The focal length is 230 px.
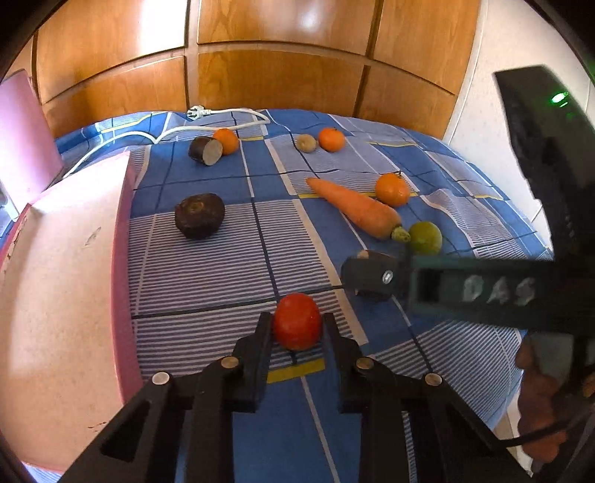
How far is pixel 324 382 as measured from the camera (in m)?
0.11

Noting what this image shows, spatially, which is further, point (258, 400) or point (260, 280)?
point (260, 280)

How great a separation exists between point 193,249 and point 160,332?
0.07 meters

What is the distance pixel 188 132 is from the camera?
0.26m

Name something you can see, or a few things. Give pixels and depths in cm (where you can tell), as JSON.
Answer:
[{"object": "red tomato", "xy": [297, 321], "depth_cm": 10.9}, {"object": "white cable", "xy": [227, 111]}, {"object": "carrot", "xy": [353, 208], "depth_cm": 18.9}, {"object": "blue checked bedcover", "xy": [223, 260], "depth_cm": 15.3}, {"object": "pink box", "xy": [63, 297]}, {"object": "green apple", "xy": [425, 237], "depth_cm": 16.4}]

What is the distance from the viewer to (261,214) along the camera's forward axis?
19.2cm

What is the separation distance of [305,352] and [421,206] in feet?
0.73

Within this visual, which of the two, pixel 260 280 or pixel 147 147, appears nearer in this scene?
pixel 260 280

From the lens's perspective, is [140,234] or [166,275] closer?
[166,275]

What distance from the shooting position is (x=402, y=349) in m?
0.12

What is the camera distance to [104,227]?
0.15 metres

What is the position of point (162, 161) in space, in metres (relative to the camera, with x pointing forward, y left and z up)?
(0.237, 0.170, 0.125)

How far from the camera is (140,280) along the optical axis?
0.13 metres

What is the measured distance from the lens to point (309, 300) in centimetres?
12.0

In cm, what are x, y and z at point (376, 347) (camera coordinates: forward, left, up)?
(12.2, -4.8, -5.2)

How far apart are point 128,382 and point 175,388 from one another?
3.5 cm

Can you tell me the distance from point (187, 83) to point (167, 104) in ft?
0.19

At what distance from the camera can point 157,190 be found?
0.657 ft
